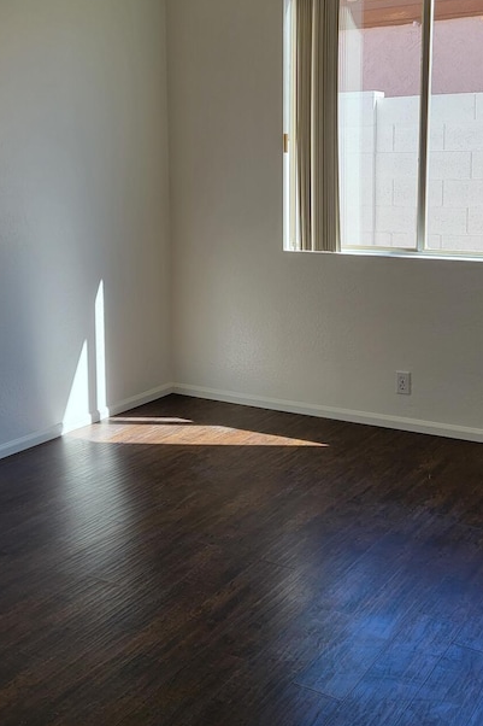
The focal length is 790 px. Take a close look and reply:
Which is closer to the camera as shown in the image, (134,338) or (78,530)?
(78,530)

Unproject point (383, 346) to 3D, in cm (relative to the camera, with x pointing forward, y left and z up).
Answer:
(435, -79, 9)

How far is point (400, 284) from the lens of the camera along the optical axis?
4.22 meters

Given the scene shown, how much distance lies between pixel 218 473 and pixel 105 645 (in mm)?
1422

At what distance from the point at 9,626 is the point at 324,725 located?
3.44 feet

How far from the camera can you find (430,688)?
2.24 metres

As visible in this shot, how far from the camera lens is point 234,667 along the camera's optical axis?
234 cm

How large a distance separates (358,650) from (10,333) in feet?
7.85

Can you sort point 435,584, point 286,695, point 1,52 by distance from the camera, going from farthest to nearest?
point 1,52
point 435,584
point 286,695

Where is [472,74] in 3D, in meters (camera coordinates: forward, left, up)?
(3.84, -1.17, 1.46)

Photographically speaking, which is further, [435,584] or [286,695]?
[435,584]

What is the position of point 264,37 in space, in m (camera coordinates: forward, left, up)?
(4.38, -0.13, 1.86)

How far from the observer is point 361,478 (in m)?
3.71

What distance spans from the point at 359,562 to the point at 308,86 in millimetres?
2644

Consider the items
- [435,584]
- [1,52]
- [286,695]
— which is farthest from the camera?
[1,52]

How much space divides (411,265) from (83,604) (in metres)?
2.44

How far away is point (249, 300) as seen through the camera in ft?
15.7

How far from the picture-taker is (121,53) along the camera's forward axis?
4.43 metres

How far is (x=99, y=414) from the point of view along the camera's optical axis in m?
4.64

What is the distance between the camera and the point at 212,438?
4308mm

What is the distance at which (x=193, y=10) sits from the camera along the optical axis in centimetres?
461

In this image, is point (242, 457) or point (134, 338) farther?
point (134, 338)

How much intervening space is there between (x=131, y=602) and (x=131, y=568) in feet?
0.75
